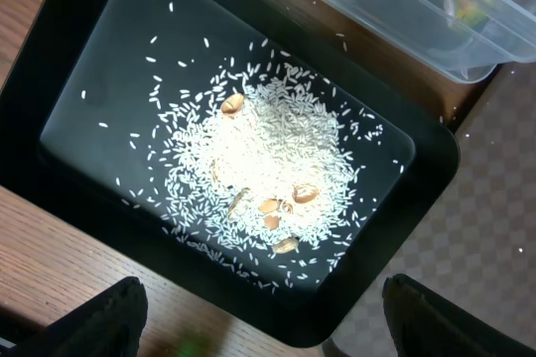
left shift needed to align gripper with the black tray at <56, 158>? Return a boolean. True
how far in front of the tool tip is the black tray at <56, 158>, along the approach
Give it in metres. About 0.153m
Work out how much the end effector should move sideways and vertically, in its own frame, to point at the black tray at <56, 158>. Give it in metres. 0.156m left, then 0.020m down
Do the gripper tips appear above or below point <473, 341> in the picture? Above
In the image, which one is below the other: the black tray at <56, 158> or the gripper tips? The gripper tips
